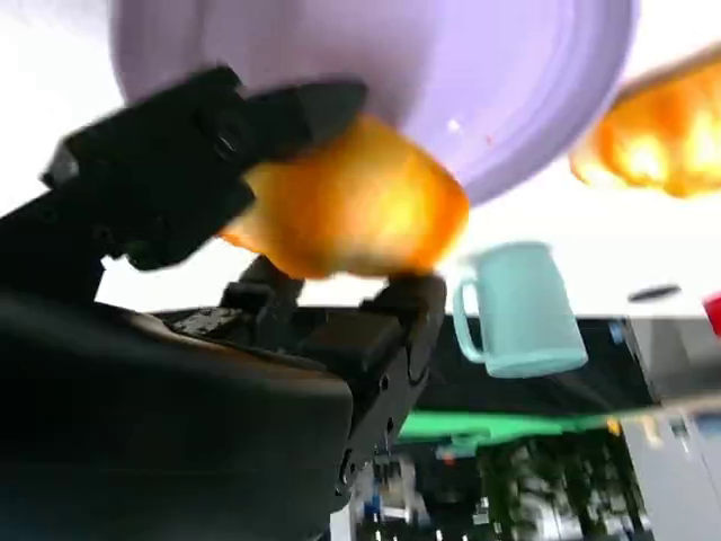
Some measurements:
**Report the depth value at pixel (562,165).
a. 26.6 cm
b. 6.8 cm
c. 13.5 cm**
a. 26.6 cm

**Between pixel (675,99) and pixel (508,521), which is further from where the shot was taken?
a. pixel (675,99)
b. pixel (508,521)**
b. pixel (508,521)

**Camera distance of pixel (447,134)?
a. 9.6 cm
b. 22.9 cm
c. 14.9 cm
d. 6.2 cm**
b. 22.9 cm

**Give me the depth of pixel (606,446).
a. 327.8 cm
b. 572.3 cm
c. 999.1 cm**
a. 327.8 cm

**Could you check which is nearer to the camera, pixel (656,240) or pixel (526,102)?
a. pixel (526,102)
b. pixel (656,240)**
a. pixel (526,102)

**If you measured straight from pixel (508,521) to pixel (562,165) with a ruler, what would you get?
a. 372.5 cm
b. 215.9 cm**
a. 372.5 cm

